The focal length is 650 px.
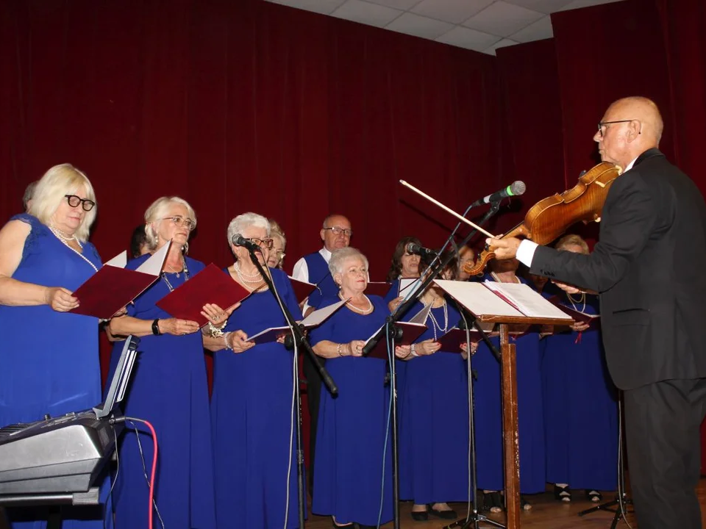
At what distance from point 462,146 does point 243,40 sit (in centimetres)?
255

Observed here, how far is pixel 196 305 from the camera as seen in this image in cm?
290

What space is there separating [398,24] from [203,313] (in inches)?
169

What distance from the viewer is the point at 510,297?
264 cm

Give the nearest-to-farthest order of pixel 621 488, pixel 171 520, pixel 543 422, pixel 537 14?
pixel 171 520 → pixel 621 488 → pixel 543 422 → pixel 537 14

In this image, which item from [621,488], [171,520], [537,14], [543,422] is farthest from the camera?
[537,14]

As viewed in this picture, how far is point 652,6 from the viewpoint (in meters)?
5.60

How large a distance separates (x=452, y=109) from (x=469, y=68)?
526 millimetres

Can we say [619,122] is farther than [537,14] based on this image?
No

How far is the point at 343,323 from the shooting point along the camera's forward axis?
371 centimetres

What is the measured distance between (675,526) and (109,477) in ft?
6.94

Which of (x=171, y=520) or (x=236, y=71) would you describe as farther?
(x=236, y=71)

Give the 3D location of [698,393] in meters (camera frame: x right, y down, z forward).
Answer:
(1.22, 0.46, 2.32)

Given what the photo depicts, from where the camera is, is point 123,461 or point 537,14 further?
point 537,14

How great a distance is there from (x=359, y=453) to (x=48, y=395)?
5.82 ft

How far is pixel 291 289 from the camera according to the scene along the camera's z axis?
12.0ft

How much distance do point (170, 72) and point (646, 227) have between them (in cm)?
386

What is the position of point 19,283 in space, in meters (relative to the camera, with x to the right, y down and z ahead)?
(-1.24, 0.07, 2.38)

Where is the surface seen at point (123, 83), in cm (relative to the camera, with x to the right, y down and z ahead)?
(-170, -135, 477)

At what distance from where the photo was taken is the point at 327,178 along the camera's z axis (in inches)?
227

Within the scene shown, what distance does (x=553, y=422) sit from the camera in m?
4.68

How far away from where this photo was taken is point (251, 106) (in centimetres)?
538

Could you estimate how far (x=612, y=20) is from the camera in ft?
18.7
